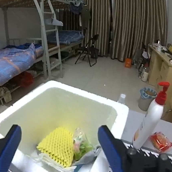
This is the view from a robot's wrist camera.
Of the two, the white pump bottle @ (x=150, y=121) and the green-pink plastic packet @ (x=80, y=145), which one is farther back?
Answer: the white pump bottle
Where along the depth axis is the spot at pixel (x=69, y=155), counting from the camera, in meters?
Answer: 0.189 m
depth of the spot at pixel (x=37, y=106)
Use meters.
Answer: 0.213 m
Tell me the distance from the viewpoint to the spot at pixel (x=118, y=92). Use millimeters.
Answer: 1988 mm
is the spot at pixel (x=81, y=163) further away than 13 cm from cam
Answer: yep
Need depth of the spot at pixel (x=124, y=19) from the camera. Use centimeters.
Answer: 297.0 cm
